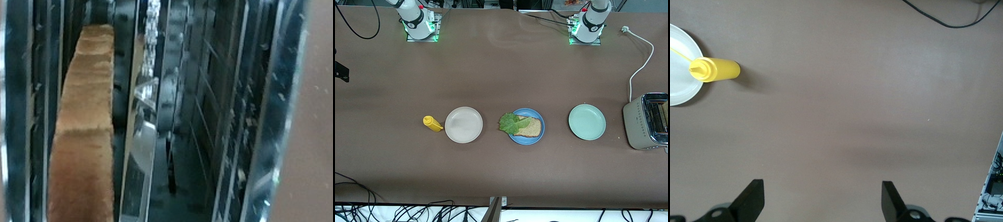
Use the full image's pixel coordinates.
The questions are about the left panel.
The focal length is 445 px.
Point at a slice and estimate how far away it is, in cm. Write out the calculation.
Position in the image: (84, 149)
Edges: (52, 146), (112, 146)
Apparent span = 112 − 52 = 60 px
True span ≈ 1.8 cm
Distance = focal length × true span ÷ apparent span = 445 × 1.8 ÷ 60 = 13.3 cm
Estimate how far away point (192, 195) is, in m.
0.26
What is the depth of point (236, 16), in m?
0.22
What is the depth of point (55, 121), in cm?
22.7
